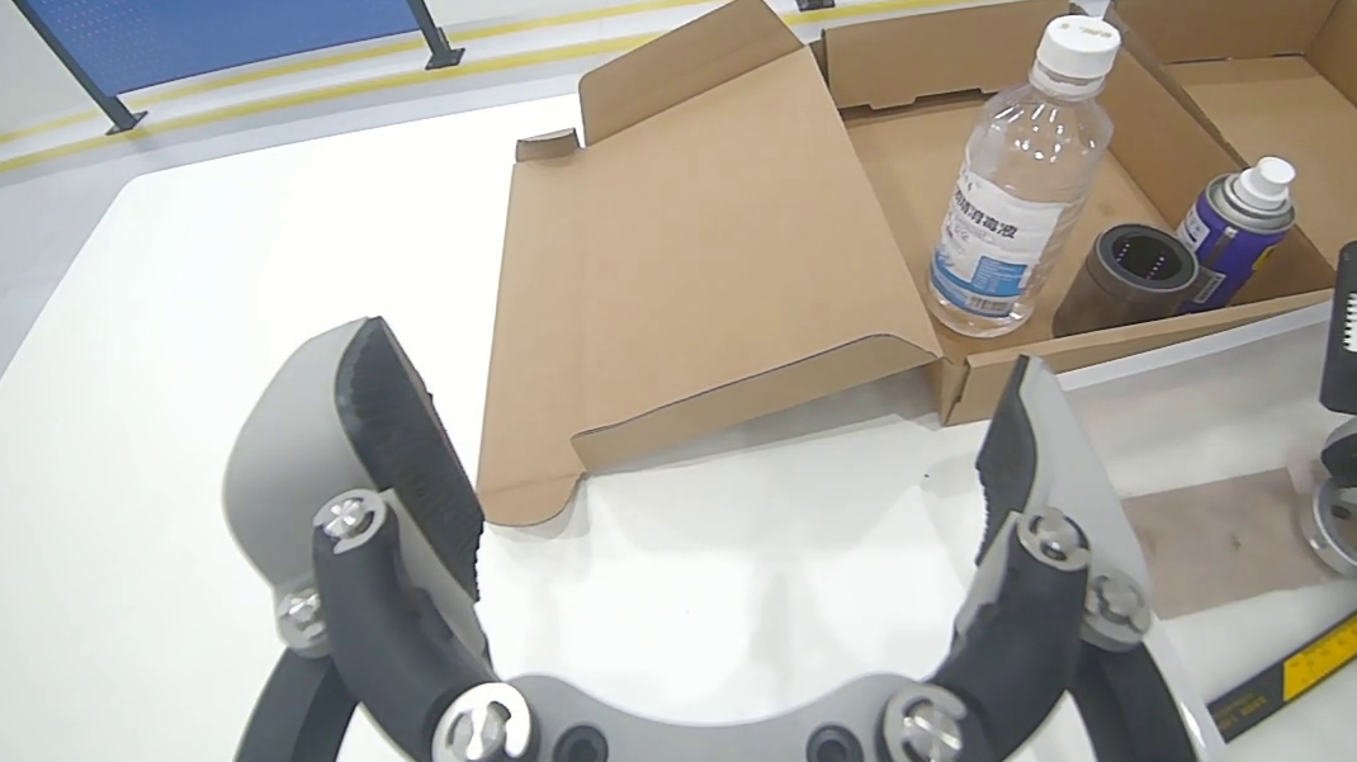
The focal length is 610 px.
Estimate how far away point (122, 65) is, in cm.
232.3
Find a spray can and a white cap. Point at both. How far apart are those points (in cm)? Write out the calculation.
Spray can: pixel (1240, 218), depth ≈ 29.0 cm
White cap: pixel (1077, 51), depth ≈ 24.3 cm
Gap across the image ≈ 12.8 cm
Depth gap = 29.0 - 24.3 = 4.7 cm
Distance = √(gap across the image² + depth gap²) = √(12.8² + 4.7²) = 13.6 cm
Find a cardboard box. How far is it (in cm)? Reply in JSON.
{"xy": [733, 242], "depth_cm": 39.2}
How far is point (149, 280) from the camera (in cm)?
51.3
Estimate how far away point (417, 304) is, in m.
0.452
